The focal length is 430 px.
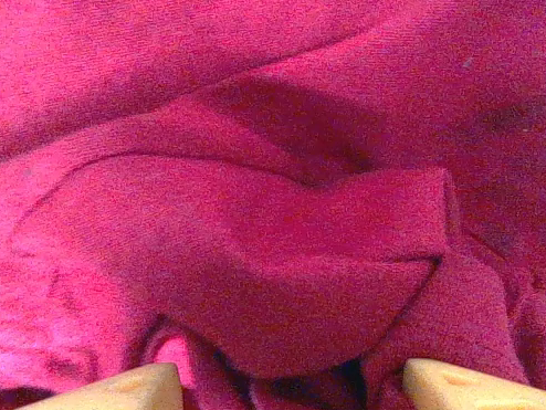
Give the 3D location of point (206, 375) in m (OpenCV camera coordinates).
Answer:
(-0.015, 0.039, 0.099)

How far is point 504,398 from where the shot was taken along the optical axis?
70 mm

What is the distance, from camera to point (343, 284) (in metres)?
0.089

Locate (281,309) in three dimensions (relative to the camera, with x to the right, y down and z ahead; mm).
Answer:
(2, 22, 90)

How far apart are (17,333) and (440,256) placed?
0.109 meters

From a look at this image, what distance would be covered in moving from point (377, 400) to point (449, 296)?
1.06 inches

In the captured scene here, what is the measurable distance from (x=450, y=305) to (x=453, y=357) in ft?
0.035

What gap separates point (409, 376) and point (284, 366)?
26 millimetres

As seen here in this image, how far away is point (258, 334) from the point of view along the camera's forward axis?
0.092 meters

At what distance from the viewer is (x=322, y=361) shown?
0.091 meters

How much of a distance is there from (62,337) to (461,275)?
3.96 inches

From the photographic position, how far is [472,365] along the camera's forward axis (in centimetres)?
8.6

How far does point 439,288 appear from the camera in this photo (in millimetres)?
92

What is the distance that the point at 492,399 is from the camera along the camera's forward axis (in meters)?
0.069

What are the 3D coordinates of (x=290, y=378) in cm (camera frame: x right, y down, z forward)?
(0.4, 3.9, 9.5)

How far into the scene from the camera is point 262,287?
0.295 ft

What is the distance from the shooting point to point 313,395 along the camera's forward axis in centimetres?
9.5
